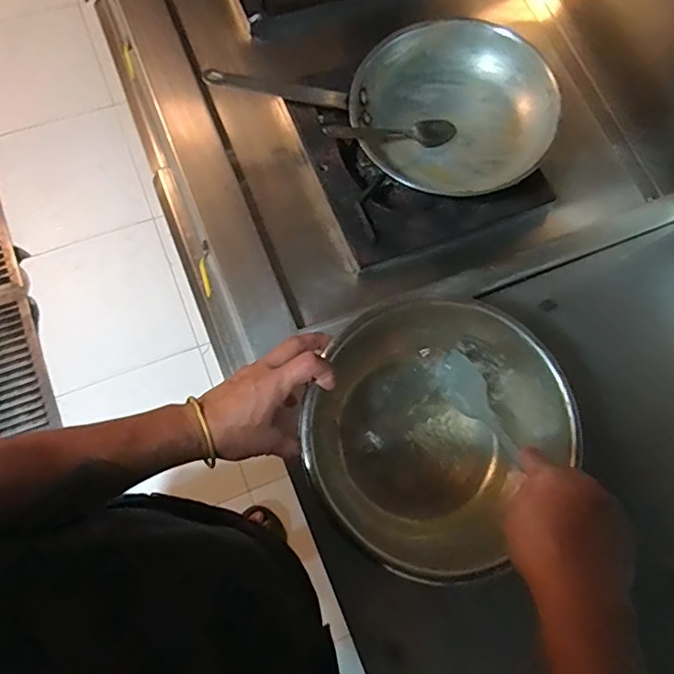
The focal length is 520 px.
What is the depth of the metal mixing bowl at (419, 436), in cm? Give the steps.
Edges: (440, 299), (440, 585)
Actual span across the view: about 31.2 cm
Span in pixels = 585 - 299 = 286 px
Depth = focal length * actual span / span in pixels = 520 * 31.2 / 286 = 56.7 cm
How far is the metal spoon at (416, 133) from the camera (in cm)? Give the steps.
Edges: (323, 133), (456, 133)
Actual span across the view: about 17.8 cm
Span in pixels = 456 - 323 = 133 px
Depth = focal length * actual span / span in pixels = 520 * 17.8 / 133 = 69.6 cm
